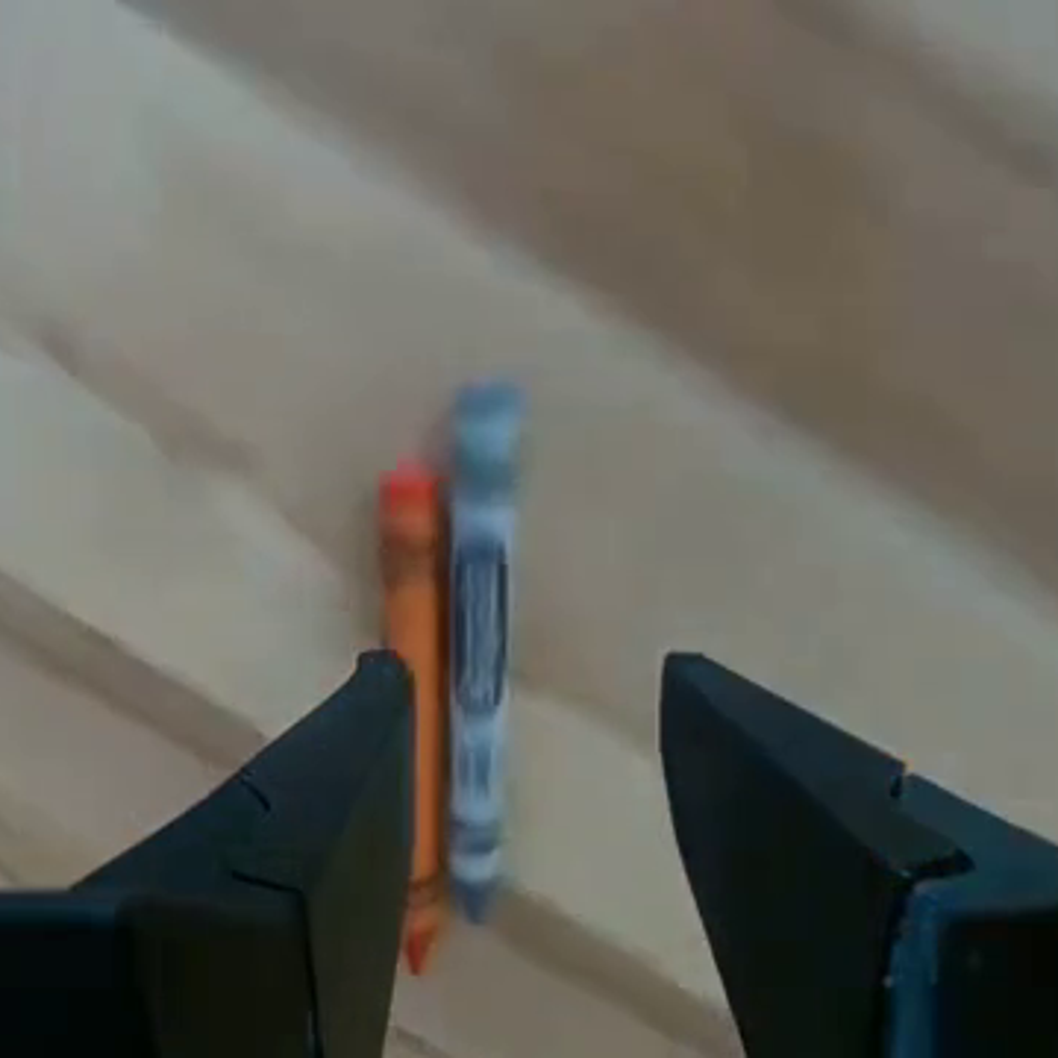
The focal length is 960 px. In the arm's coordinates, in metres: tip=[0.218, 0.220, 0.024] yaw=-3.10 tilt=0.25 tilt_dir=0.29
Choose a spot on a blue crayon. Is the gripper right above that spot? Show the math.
Blue crayon: at (486, 424)
Going straight down, the gripper lands at: (589, 565)
Offset right in the picture ≈ -0.015 m
Offset up in the picture ≈ 0.022 m
Picture right, in the arm's axes = (cos(yaw), sin(yaw)) = (cos(-3.10), sin(-3.10)) = (-0.999, -0.042)
Picture up, in the arm's axes = (-sin(yaw), cos(yaw)) = (0.042, -0.999)
Move = offset right × picture right + offset up × picture up = -0.015 × (-0.999, -0.042) + 0.022 × (0.042, -0.999) = (0.016, -0.021) m
New position = tip + move = (0.218, 0.220) + (0.016, -0.021) = (0.234, 0.199) m
Distance to move = √(0.016² + (-0.021)²) = 0.026 m
Lined up (within 0.02 m)? 0.026 ≥ 0.02, so no
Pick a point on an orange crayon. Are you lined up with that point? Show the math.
Orange crayon: at (407, 486)
Going straight down, the gripper lands at: (589, 565)
Offset right in the picture ≈ -0.027 m
Offset up in the picture ≈ 0.011 m
Picture right, in the arm's axes = (cos(yaw), sin(yaw)) = (cos(-3.10), sin(-3.10)) = (-0.999, -0.042)
Picture up, in the arm's axes = (-sin(yaw), cos(yaw)) = (0.042, -0.999)
Move = offset right × picture right + offset up × picture up = -0.027 × (-0.999, -0.042) + 0.011 × (0.042, -0.999) = (0.027, -0.010) m
New position = tip + move = (0.218, 0.220) + (0.027, -0.010) = (0.245, 0.210) m
Distance to move = √(0.027² + (-0.010)²) = 0.029 m
Lined up (within 0.02 m)? 0.029 ≥ 0.02, so no
